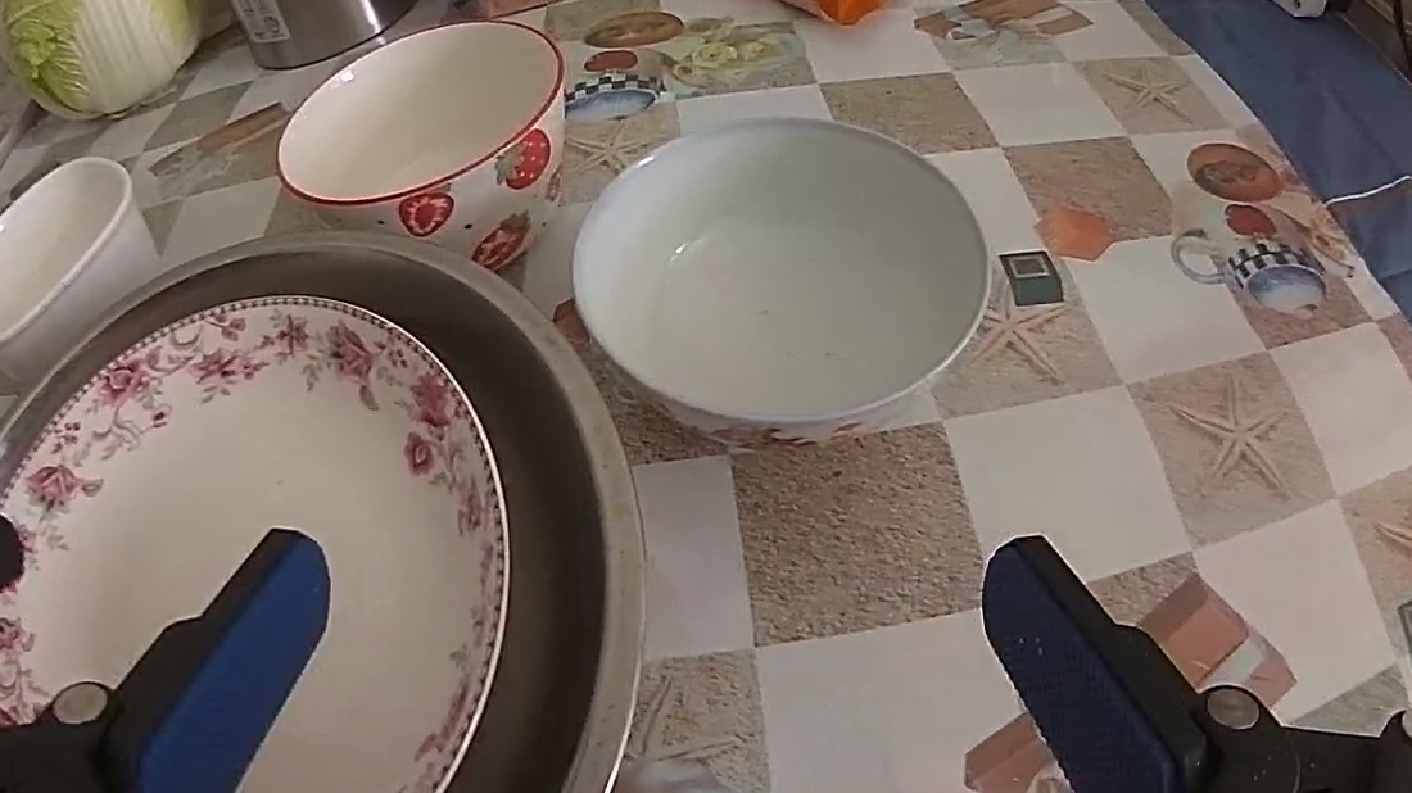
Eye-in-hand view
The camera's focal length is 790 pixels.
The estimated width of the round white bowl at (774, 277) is 11.2 cm.
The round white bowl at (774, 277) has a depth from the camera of 24.8 cm.
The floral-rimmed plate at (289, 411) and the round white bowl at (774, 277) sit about 15.6 cm from each other.
